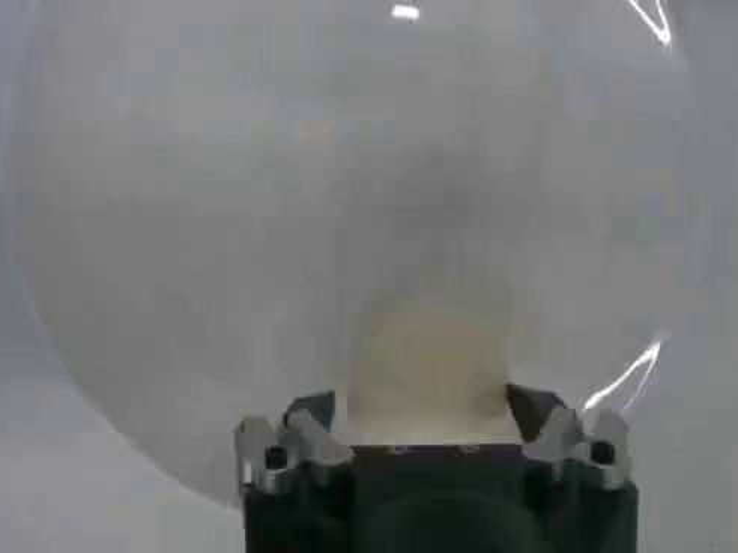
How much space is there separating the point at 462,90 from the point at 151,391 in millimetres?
193

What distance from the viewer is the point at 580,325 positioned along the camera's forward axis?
0.25 meters

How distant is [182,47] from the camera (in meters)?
0.21

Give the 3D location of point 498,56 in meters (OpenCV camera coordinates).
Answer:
(0.061, -0.104, 0.229)

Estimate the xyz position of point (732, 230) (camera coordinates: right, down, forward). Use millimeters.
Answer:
(203, -26, 259)

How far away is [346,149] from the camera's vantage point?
0.22 metres

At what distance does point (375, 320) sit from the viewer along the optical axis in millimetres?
227

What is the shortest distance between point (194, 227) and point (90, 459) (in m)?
0.11

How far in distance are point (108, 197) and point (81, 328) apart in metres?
0.06

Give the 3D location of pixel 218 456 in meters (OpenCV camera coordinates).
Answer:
(-0.066, 0.079, 0.219)

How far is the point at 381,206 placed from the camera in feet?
0.74

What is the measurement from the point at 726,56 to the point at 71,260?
0.34 meters

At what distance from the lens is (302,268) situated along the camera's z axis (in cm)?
22.2

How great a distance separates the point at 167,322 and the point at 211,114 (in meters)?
0.09

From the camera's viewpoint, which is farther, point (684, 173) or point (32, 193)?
point (684, 173)

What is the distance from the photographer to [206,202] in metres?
0.21

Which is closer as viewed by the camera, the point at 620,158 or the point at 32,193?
the point at 32,193

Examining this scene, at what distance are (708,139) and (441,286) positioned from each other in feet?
0.56

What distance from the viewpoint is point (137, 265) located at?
0.21 metres

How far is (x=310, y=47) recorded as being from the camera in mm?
217
